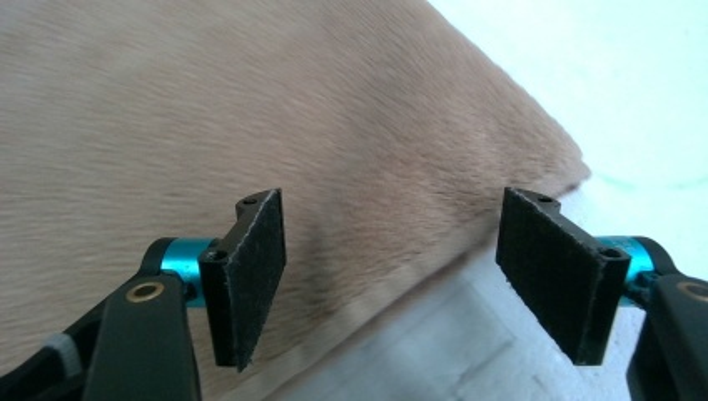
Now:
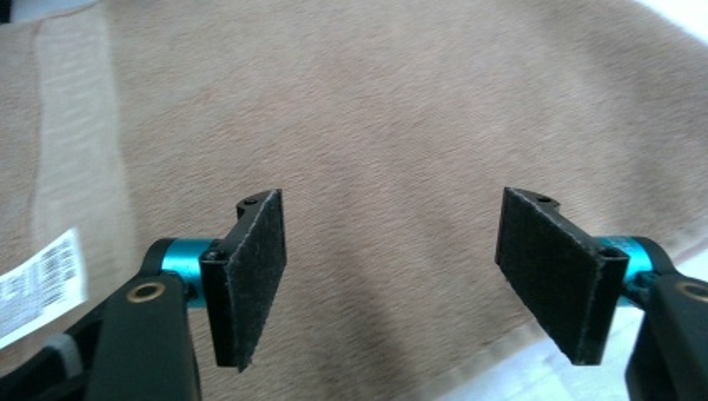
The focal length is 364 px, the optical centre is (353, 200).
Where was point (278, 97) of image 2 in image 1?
[71, 63]
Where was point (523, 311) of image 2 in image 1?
[336, 292]
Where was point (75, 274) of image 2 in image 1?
out of view
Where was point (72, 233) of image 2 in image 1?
out of view
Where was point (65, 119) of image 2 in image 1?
out of view
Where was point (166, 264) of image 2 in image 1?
on the gripper
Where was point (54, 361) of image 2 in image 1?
on the gripper
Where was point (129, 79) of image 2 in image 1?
out of view
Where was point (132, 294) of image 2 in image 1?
on the gripper
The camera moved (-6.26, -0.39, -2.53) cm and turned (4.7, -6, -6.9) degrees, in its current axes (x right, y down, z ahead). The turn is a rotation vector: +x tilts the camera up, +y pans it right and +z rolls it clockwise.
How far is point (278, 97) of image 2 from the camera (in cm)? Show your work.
Match in image 1: (71, 63)
Lens distortion: small
Corrected for the turn = (71, 63) rotated by (-4.7, 6, 6.9) degrees = (149, 77)
Parallax in x = 149 - 278 = -129 px
Pixels from centre = 149 - 353 = -204 px
Depth = (focal length × move right - pixels from centre × move ahead) / parallax = (364 × (-6.26) - (-204) × (-2.53)) / (-129) = (-2278.64 - 516.12) / (-129) = -2794.76 / (-129) = 21.7 cm
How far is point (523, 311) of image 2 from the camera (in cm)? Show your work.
Match in image 1: (336, 292)
Lens distortion: small
Corrected for the turn = (336, 292) rotated by (-4.7, 6, 6.9) degrees = (361, 324)
Parallax in x = 361 - 523 = -162 px
Pixels from centre = 361 - 353 = 8 px
Depth = (focal length × move right - pixels from centre × move ahead) / parallax = (364 × (-6.26) - 8 × (-2.53)) / (-162) = (-2278.64 - (-20.24)) / (-162) = -2258.4 / (-162) = 13.9 cm
